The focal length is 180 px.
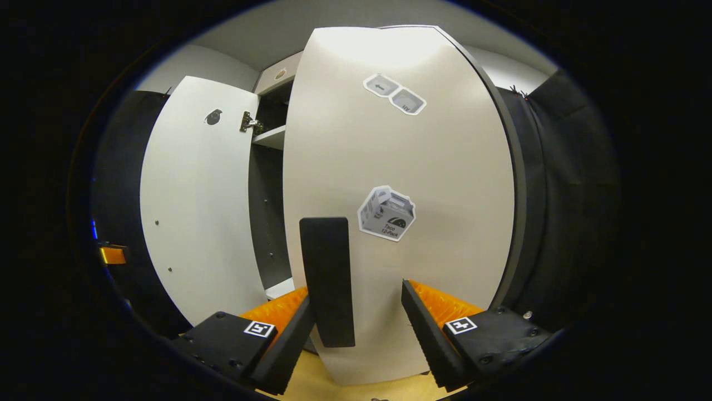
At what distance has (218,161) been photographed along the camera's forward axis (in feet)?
0.893

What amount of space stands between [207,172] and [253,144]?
159mm

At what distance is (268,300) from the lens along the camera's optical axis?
1.201ft

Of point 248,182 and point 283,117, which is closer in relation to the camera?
point 248,182

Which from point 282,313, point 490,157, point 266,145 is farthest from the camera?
point 266,145

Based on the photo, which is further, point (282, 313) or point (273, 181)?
point (273, 181)

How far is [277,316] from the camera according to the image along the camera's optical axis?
0.082m

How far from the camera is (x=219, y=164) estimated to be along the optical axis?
27.7 centimetres

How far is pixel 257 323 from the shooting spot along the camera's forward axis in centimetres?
6.4

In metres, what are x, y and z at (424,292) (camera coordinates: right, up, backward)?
(0.052, -0.077, -0.114)

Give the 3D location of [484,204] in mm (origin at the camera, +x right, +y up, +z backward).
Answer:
(123, 1, -139)

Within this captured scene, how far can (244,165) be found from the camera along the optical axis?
1.111ft

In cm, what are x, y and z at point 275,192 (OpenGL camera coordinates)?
(-22.6, 4.0, -45.1)

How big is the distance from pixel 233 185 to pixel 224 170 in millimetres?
45

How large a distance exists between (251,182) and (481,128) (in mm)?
451

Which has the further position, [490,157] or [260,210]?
[260,210]

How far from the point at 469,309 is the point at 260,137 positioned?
489mm

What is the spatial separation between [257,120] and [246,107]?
0.056 meters

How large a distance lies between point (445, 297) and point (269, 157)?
0.495 m

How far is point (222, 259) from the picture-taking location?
275 millimetres

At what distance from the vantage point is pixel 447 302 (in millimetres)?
91

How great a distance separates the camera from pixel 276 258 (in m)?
0.442

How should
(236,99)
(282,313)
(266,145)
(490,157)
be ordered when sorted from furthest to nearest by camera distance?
1. (266,145)
2. (236,99)
3. (490,157)
4. (282,313)
